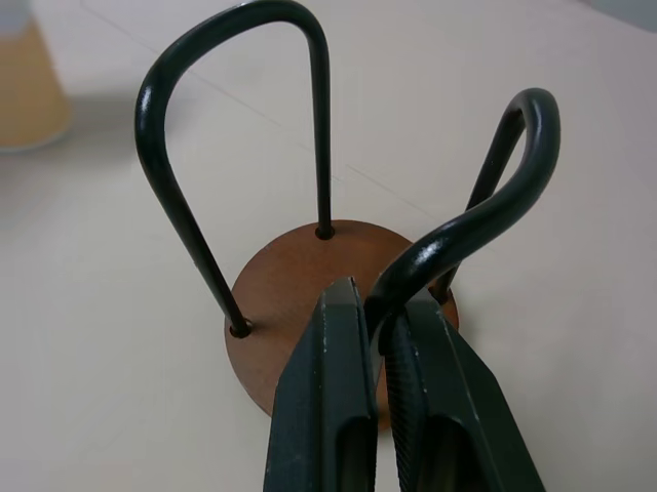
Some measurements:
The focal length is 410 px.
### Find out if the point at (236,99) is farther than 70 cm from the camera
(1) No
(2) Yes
1

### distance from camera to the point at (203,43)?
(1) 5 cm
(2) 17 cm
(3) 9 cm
3

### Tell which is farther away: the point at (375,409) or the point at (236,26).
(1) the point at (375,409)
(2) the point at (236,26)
2

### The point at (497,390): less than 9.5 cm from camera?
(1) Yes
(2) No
1

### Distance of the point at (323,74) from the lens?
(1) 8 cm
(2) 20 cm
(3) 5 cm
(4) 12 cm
4

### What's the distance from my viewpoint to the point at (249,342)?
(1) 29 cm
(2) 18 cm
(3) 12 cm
2

